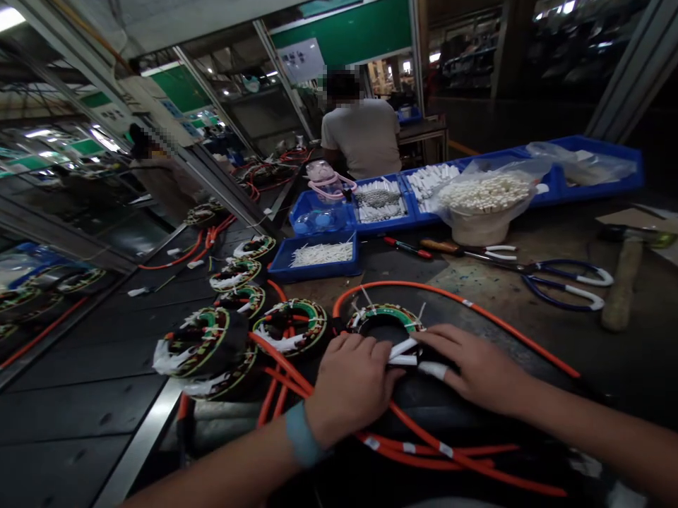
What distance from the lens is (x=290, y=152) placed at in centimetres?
181.6

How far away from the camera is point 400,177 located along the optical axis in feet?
1.961

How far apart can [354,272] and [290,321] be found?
0.579 ft

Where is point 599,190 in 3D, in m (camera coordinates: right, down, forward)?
(0.566, -0.185, 0.413)

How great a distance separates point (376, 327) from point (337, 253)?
25.1 cm

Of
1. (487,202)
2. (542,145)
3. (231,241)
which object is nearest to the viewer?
(487,202)

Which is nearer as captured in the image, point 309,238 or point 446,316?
point 446,316

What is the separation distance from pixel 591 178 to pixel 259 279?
2.647ft

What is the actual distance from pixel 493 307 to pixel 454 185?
0.287 metres

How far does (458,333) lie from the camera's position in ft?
0.813

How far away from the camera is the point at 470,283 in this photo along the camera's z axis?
14.76 inches

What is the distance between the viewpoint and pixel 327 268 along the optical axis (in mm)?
478

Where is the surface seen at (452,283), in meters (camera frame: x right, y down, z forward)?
(0.211, 0.073, 0.389)

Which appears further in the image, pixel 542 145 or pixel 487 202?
pixel 542 145

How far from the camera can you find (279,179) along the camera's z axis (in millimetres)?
1294

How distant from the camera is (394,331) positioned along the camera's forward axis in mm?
351

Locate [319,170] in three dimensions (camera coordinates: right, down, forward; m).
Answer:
(-0.047, -0.283, 0.572)

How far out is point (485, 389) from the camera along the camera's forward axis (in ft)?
0.667

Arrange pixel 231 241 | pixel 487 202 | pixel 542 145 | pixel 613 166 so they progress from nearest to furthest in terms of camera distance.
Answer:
pixel 487 202
pixel 613 166
pixel 542 145
pixel 231 241

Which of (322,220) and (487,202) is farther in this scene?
(322,220)

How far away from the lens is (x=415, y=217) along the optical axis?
0.511 metres

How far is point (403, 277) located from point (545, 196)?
40.0 cm

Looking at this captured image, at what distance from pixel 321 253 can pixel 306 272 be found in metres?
0.088
